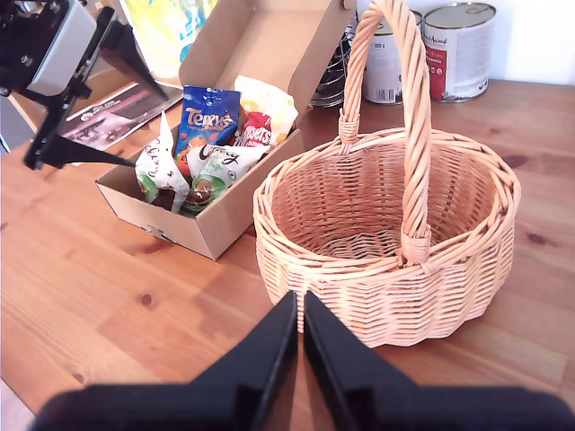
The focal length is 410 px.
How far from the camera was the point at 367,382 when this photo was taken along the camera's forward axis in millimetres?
78

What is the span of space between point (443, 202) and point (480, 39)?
0.32m

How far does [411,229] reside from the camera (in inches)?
10.32

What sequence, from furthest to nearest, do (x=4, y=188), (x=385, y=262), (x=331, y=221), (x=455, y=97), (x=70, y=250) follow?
(x=4, y=188) > (x=455, y=97) > (x=70, y=250) > (x=331, y=221) > (x=385, y=262)

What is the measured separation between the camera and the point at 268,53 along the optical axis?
2.090 ft

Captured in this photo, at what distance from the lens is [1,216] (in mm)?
656

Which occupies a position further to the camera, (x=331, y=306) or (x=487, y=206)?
(x=487, y=206)

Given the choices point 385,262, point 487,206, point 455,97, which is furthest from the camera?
point 455,97

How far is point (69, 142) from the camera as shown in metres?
0.38

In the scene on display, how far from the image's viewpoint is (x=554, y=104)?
23.58 inches

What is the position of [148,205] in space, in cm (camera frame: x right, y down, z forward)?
(-17.0, -1.5, 47.9)

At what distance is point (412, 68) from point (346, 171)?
0.19m

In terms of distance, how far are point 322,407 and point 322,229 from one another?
358 millimetres

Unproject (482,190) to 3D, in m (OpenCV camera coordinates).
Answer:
(0.167, -0.024, 0.361)

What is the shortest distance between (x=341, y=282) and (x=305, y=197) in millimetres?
139

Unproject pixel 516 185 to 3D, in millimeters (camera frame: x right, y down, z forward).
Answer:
(171, -25, 314)

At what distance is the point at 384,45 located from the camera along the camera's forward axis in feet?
2.04

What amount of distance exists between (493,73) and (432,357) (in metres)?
0.54

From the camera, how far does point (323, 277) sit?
11.63 inches

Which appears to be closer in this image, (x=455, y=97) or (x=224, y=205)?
(x=224, y=205)

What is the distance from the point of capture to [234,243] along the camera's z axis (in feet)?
1.66

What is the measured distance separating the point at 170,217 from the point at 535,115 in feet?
1.72

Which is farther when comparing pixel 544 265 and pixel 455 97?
pixel 455 97
